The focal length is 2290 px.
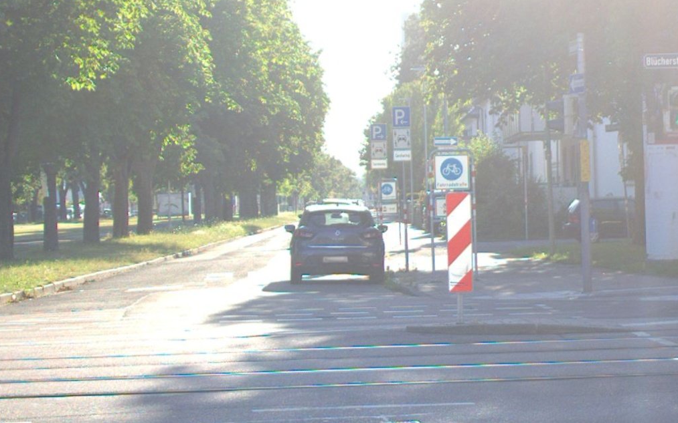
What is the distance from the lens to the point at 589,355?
1907 centimetres

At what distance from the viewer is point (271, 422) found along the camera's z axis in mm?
14472

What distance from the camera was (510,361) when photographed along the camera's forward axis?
61.2ft

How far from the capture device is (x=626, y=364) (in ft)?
59.2

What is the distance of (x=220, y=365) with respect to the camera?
63.0ft

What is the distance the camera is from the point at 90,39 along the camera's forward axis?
5438 centimetres

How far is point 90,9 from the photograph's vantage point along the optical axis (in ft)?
172

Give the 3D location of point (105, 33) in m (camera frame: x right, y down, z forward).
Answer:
(-5.53, -4.19, 54.46)

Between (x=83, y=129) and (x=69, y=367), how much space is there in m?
52.6

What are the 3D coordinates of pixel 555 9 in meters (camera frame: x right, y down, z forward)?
(4.22, -3.91, 44.46)

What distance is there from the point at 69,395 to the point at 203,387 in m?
1.02

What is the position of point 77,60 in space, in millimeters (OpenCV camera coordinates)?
(-5865, -3377, 51726)

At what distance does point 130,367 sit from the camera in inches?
770

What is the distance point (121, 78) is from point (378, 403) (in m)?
49.2

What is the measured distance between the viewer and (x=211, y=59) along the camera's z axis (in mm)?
70219
